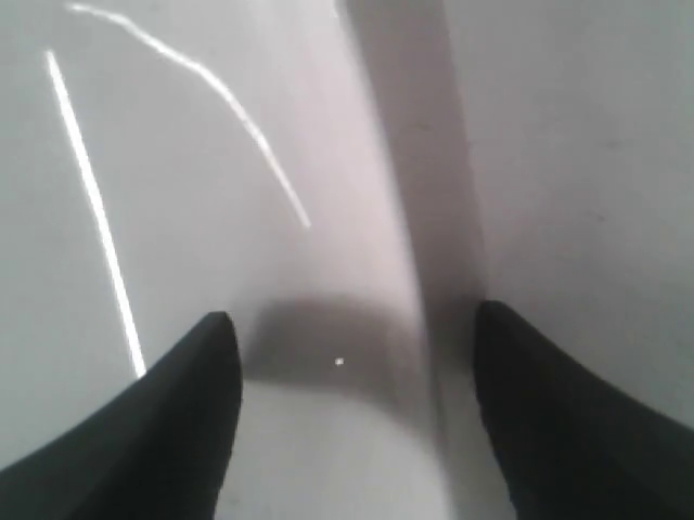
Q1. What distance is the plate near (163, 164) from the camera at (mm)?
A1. 117 mm.

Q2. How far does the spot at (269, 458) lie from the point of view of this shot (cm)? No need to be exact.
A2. 12 cm.

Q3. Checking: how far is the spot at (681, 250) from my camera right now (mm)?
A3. 105 mm.

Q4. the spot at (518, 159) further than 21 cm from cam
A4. No.

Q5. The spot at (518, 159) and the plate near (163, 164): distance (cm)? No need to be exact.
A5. 8 cm.

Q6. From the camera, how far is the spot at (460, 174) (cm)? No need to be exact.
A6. 11 cm.

